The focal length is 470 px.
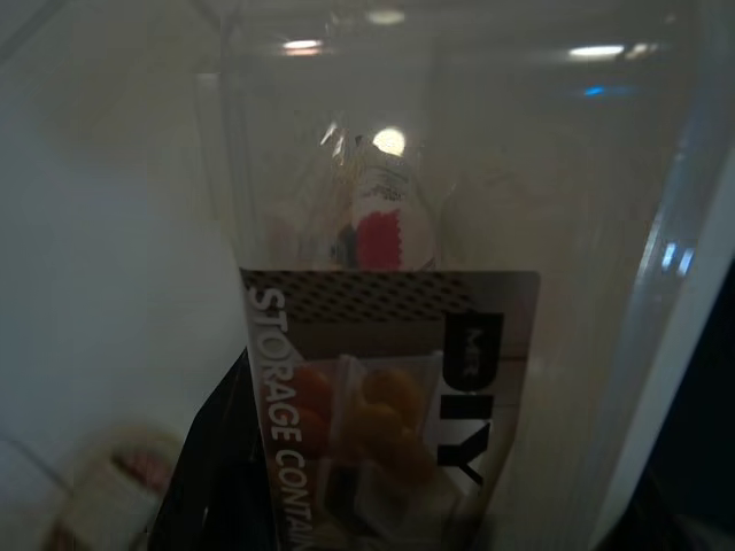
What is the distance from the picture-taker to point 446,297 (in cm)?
6.1

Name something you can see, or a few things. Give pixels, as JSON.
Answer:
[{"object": "clear storage box", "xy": [459, 230]}]

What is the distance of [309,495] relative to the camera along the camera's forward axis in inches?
2.50

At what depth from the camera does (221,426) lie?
0.067 meters
